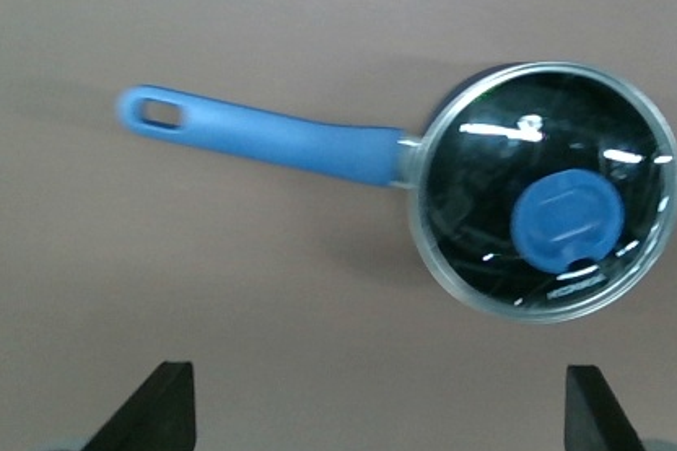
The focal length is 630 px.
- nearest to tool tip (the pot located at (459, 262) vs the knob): The knob
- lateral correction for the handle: Left: 84 mm
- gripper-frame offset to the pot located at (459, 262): Right: 34 mm; down: 40 mm; forward: 242 mm
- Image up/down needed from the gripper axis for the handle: Up
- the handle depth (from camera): 376 mm
